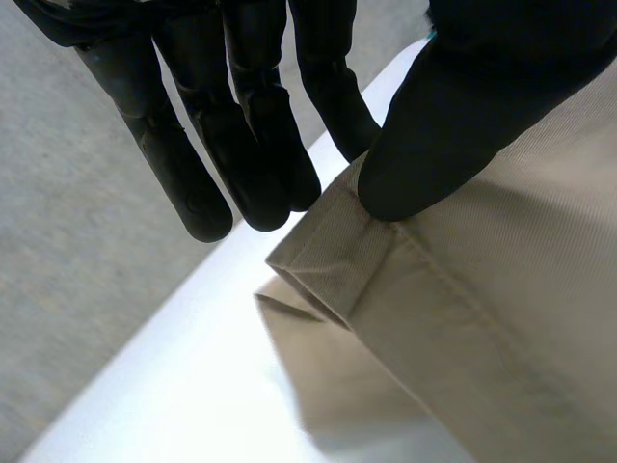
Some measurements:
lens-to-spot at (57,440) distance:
59.7 cm.
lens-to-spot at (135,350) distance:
65.2 cm.
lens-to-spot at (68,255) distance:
64.2 cm.
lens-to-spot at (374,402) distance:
29.0 cm.
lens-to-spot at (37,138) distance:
60.3 cm.
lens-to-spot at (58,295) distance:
64.0 cm.
